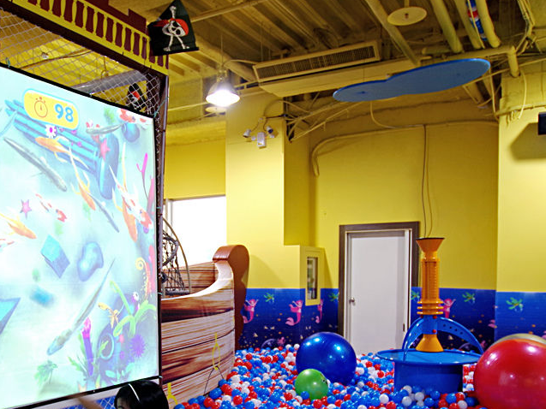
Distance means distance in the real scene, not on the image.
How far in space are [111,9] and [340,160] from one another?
15.6ft

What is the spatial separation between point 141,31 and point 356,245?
4.67 m

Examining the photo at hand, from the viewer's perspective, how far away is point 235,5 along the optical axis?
5.53 meters

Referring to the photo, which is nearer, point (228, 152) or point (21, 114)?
point (21, 114)

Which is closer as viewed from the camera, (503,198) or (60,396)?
(60,396)

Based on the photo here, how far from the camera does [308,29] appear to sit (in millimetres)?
6718

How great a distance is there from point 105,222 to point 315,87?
3957 millimetres

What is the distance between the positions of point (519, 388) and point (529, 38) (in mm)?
3530

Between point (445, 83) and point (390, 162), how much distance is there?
3.04m

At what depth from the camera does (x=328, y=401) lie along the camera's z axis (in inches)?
174

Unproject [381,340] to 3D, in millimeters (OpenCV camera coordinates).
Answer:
(1378, 1774, 7229)

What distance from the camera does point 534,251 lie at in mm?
5996

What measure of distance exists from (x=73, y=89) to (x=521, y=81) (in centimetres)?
485

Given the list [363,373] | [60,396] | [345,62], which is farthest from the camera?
[345,62]

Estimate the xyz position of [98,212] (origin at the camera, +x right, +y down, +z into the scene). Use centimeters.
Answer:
(-97, 5, 305)

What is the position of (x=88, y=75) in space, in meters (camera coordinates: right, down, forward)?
(-1.24, -0.84, 3.84)

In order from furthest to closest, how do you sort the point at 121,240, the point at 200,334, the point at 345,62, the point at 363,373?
the point at 345,62, the point at 363,373, the point at 200,334, the point at 121,240

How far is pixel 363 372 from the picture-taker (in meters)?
5.40

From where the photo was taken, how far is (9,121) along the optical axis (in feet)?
8.59

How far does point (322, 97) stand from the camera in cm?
756

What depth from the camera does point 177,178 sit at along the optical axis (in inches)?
352

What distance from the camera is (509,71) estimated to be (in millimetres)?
6337
